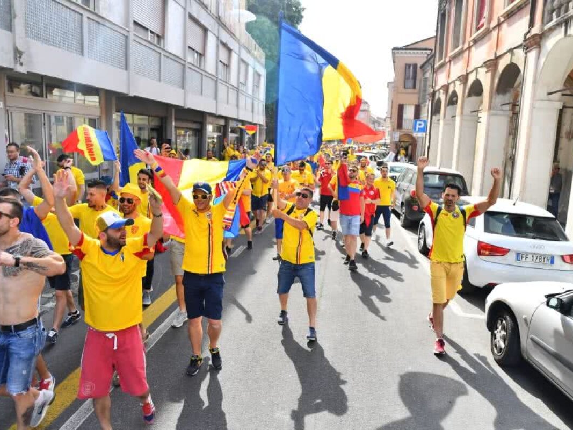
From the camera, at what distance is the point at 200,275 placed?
4659mm

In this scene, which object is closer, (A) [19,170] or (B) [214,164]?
(B) [214,164]

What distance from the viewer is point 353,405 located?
169 inches

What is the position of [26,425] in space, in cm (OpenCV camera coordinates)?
(-189, 152, 353)

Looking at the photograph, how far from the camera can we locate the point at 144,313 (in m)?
6.25

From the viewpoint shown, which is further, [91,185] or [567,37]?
[567,37]

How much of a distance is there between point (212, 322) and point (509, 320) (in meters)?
3.13

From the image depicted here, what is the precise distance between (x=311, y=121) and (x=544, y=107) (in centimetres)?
1011

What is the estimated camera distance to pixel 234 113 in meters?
25.5

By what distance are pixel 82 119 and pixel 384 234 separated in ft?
27.5

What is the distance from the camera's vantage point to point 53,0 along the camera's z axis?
31.2ft

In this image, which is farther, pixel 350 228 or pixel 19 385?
pixel 350 228

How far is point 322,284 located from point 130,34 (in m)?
9.00

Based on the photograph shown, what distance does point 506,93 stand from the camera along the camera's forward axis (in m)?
16.6

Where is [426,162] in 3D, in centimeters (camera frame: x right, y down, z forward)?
(157, -59, 553)

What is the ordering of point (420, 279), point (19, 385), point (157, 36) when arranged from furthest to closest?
1. point (157, 36)
2. point (420, 279)
3. point (19, 385)

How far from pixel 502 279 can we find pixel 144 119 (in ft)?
44.7

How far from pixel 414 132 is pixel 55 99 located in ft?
54.5

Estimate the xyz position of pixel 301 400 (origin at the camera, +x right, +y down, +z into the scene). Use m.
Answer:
(0.13, 1.64, 4.34)

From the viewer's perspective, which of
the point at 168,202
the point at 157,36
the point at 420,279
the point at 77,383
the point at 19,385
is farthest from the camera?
the point at 157,36

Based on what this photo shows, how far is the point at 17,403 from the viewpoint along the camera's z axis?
345cm

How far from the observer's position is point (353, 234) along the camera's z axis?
29.3 ft

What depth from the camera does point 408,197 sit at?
13078 millimetres
